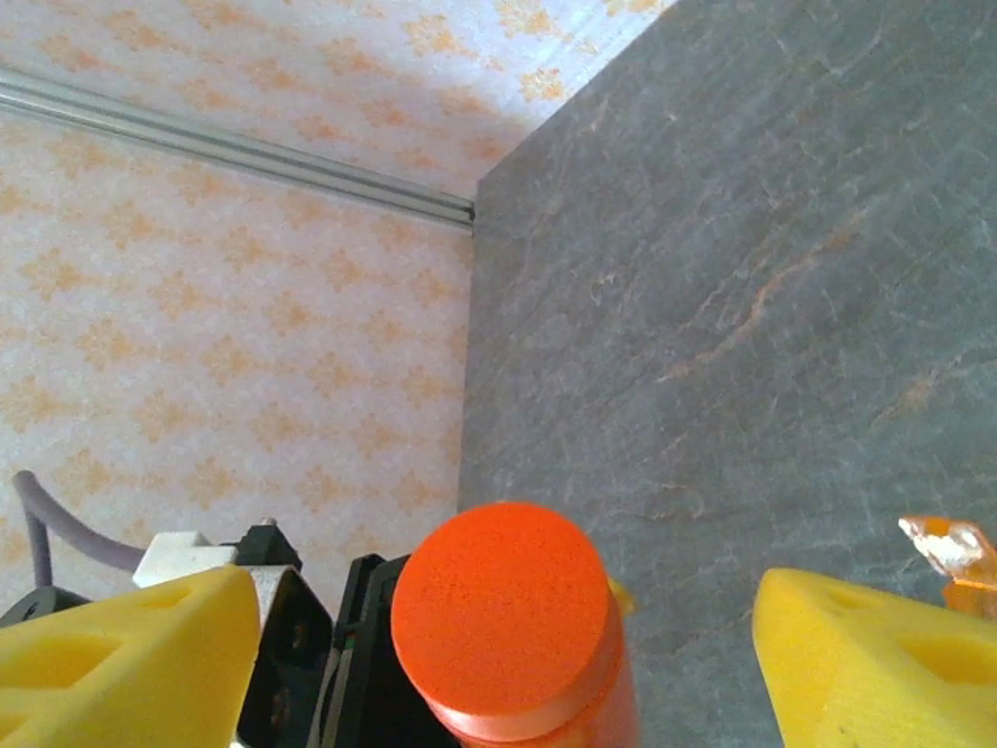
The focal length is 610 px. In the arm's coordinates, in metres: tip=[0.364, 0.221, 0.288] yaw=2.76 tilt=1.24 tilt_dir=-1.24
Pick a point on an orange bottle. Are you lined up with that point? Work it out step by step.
Orange bottle: at (507, 627)
Where the gripper would land, going straight down: right of the picture
Offset right in the picture ≈ -0.038 m
Offset up in the picture ≈ -0.007 m
Picture right, in the arm's axes = (cos(yaw), sin(yaw)) = (cos(2.76), sin(2.76)) = (-0.928, 0.372)
Picture up, in the arm's axes = (-sin(yaw), cos(yaw)) = (-0.372, -0.928)
Move = offset right × picture right + offset up × picture up = -0.038 × (-0.928, 0.372) + (-0.007) × (-0.372, -0.928) = (0.038, -0.008) m
New position = tip + move = (0.364, 0.221) + (0.038, -0.008) = (0.402, 0.213) m
Length of the move = √(0.038² + (-0.008)²) = 0.039 m
Lined up (within 0.02 m)? 0.039 ≥ 0.02, so no
